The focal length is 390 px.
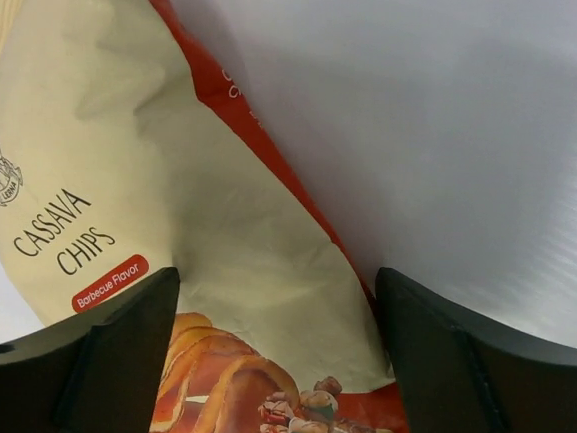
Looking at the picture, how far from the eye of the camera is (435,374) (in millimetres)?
91

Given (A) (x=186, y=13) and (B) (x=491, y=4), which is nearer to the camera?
(B) (x=491, y=4)

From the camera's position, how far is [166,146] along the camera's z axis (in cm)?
12.6

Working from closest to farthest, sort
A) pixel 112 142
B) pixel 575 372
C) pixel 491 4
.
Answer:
pixel 575 372 < pixel 491 4 < pixel 112 142

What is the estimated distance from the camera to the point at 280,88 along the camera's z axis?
146mm

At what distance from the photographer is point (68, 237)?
0.492 ft

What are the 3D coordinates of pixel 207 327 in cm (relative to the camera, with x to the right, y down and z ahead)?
(-3.0, 4.2, 14.5)

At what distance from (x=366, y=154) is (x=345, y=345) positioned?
0.066m

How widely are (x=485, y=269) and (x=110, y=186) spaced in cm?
13.3

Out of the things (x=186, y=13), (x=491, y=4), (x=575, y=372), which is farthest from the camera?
(x=186, y=13)

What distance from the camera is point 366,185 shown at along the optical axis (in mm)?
143

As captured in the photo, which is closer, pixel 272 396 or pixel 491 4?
pixel 491 4

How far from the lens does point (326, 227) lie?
5.12 inches

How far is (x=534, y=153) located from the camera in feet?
0.380

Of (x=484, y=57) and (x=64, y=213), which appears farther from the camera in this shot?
(x=64, y=213)

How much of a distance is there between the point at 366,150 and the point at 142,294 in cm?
8.7

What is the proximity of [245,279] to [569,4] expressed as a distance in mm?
120

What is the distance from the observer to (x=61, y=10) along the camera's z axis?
12.6 centimetres

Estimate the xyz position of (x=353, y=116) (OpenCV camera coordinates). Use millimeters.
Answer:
(22, -35, 137)

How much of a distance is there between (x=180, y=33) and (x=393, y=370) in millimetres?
130

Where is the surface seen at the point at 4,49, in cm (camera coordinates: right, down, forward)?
(-11.3, -6.6, 15.3)

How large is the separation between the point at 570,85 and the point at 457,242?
0.056m

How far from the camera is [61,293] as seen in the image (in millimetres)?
159
